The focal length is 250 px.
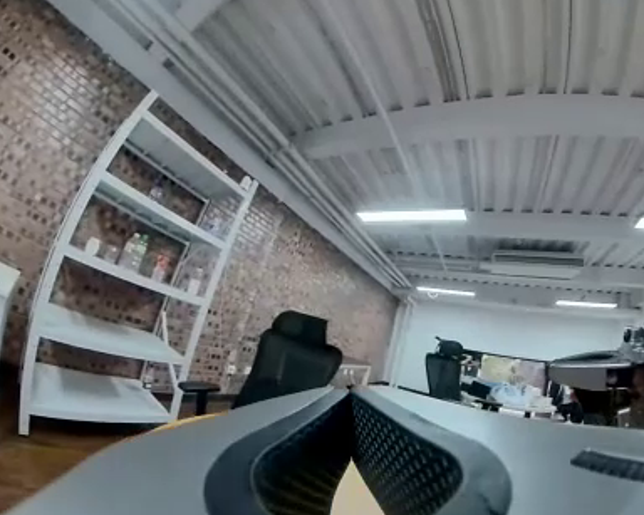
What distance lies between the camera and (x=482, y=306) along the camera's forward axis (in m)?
4.418

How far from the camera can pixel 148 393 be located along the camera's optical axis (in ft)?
5.101

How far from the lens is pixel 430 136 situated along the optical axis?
1.688m

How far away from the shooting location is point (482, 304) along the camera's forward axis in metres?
4.343

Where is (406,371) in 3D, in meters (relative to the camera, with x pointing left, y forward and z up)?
(-1.708, 4.801, -2.376)

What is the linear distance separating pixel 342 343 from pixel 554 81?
4.134 metres

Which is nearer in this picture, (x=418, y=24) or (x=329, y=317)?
(x=418, y=24)

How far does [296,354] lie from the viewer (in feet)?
4.150

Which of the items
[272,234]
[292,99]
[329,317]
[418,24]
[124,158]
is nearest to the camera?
[418,24]

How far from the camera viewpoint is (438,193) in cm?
270.5

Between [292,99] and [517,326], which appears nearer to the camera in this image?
[292,99]

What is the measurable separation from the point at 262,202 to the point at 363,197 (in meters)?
1.367

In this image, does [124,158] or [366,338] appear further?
[366,338]

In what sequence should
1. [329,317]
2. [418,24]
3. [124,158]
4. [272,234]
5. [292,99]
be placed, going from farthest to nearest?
1. [329,317]
2. [272,234]
3. [292,99]
4. [124,158]
5. [418,24]

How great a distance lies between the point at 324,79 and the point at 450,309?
4661 mm

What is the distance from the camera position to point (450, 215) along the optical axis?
2033 millimetres

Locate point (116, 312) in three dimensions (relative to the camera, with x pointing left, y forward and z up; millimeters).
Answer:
(1498, 1589, -401)

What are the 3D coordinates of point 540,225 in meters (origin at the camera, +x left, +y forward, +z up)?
(-2.446, 2.244, 0.357)

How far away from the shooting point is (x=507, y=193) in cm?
225.0

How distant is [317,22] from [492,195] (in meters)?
2.352

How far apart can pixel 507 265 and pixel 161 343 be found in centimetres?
398.0

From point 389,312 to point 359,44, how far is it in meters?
5.094

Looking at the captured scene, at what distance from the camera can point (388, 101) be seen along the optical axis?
179.8cm
